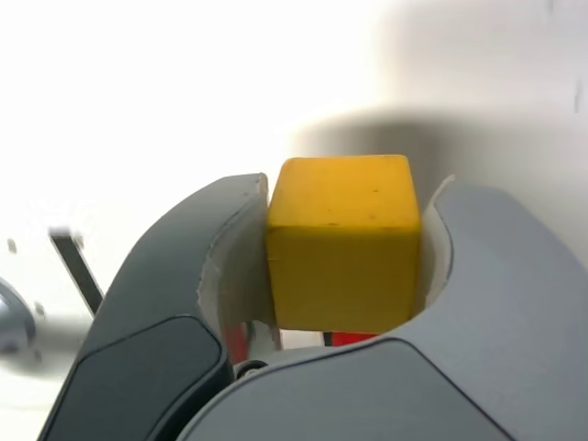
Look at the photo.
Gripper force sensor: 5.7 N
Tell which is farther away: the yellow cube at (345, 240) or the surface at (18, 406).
surface at (18, 406)
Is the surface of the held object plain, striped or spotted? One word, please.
Plain
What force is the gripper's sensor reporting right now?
5.7 N
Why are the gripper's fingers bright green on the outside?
They aren't green; the outsides of the fingers are grey.
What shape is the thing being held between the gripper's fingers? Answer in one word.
Cube
